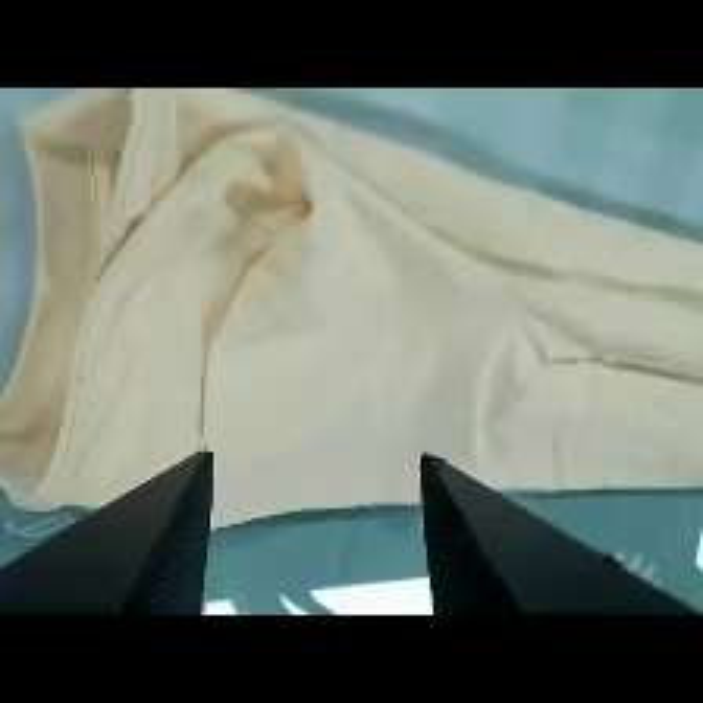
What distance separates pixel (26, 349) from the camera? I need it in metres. It's 0.295 metres away.
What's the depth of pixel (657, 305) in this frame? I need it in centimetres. 47.6 centimetres.
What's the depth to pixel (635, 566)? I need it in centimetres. Pixel (635, 566) sits about 55.6 centimetres away.
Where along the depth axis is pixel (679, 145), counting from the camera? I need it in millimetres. I'd estimate 434 millimetres.
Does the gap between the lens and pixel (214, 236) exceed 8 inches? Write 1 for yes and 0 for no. 1
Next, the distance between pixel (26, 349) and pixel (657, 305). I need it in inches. Somewhere around 14.7 inches.
